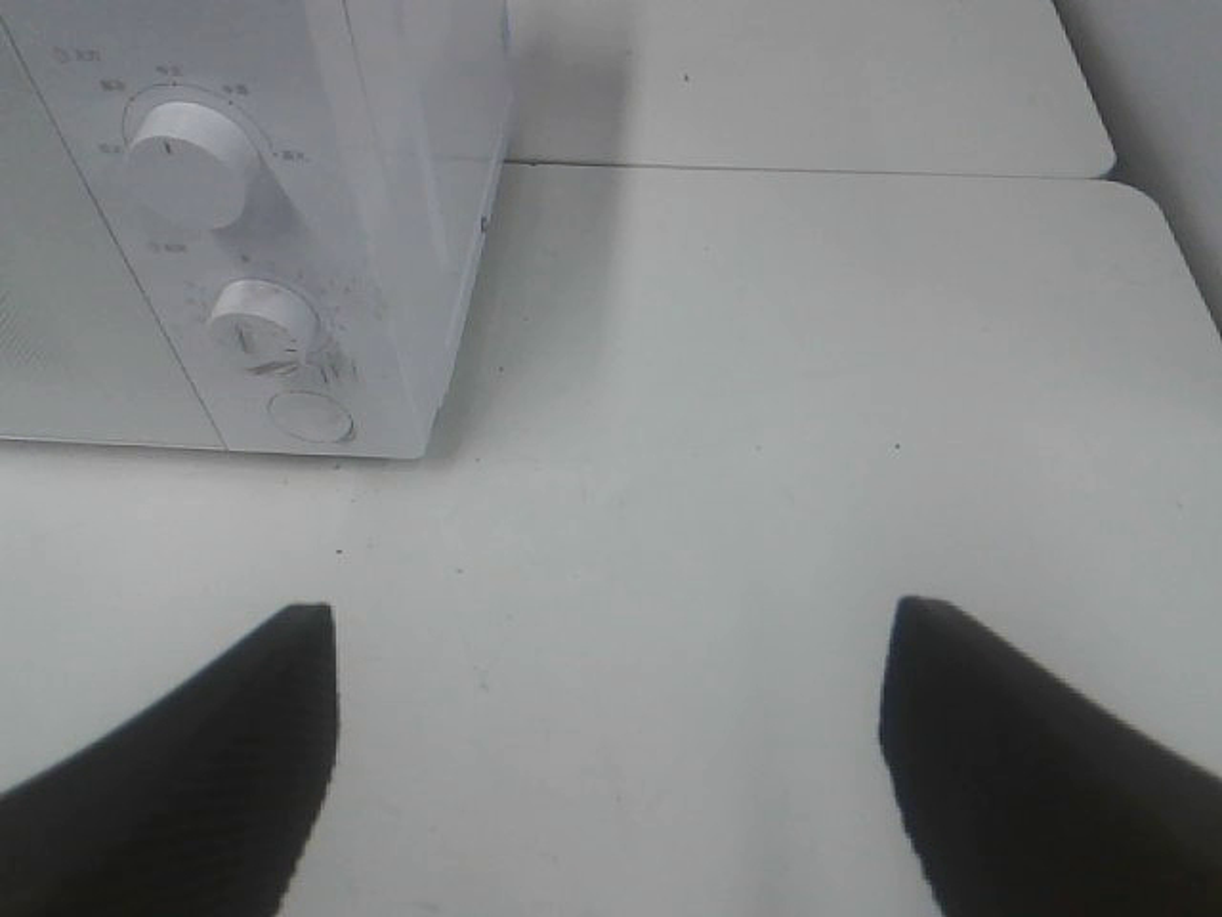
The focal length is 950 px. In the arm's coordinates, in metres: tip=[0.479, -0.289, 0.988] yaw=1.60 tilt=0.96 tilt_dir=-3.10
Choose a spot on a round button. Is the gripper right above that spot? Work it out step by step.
Round button: pixel (193, 163)
Where the gripper would land: below the image
Gap right in the image ≈ -0.127 m
Gap up in the image ≈ 0.189 m
Image right, in the arm's axes = (cos(yaw), sin(yaw)) = (cos(1.60), sin(1.60)) = (-0.029, 1.000)
Image up, in the arm's axes = (-sin(yaw), cos(yaw)) = (-1.000, -0.029)
Move = gap right * image right + gap up * image up = -0.127 * (-0.029, 1.000) + 0.189 * (-1.000, -0.029) = (-0.185, -0.132) m
Goal = tip + move = (0.479, -0.289) + (-0.185, -0.132) = (0.294, -0.421) m
Length of the move = sqrt((-0.185)^2 + (-0.132)^2) = 0.227 m
Lined up (within 0.02 m)? 0.227 >= 0.02, so no
